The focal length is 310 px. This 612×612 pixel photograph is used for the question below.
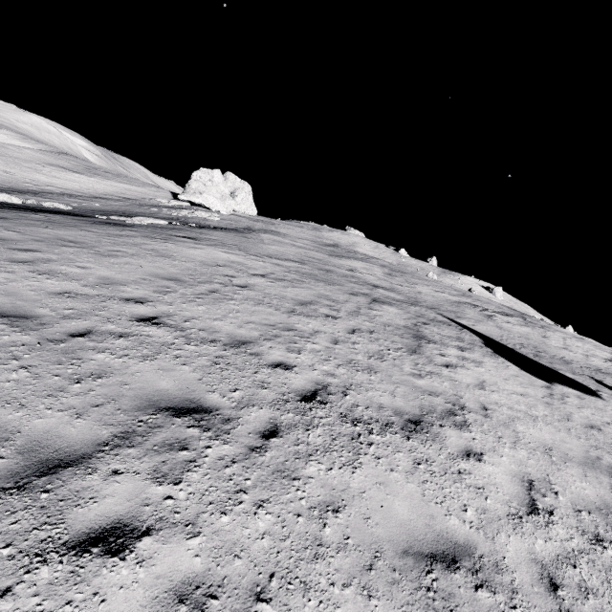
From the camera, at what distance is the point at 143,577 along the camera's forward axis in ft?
9.11

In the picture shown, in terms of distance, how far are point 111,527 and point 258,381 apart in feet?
10.6

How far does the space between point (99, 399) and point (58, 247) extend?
7703mm

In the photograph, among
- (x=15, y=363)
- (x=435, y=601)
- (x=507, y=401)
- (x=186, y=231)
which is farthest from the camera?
(x=186, y=231)

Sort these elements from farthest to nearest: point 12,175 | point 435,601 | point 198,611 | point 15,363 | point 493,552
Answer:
1. point 12,175
2. point 15,363
3. point 493,552
4. point 435,601
5. point 198,611

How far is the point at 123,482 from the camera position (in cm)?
350

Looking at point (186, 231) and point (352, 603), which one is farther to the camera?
point (186, 231)

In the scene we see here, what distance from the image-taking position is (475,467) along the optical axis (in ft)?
18.4

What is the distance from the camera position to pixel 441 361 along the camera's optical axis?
986 cm

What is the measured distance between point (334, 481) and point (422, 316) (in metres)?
12.1

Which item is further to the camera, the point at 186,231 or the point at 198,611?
the point at 186,231

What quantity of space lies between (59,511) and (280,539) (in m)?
2.28

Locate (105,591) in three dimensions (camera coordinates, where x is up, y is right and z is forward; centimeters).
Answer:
(-244, -171, 261)

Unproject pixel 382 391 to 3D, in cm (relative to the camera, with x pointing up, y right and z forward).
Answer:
(-197, 175, 705)

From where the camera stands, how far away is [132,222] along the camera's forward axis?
17.4m

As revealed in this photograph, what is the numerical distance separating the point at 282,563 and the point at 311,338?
5.65 m

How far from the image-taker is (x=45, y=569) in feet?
8.62

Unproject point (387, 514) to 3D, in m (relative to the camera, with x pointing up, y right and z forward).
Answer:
(-2.84, 1.11, 4.16)

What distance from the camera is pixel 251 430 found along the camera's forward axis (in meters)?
4.82

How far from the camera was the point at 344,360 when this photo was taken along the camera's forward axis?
7.89m

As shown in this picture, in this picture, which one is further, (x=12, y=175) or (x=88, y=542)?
(x=12, y=175)

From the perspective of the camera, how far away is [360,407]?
245 inches

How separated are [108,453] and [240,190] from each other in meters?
54.0
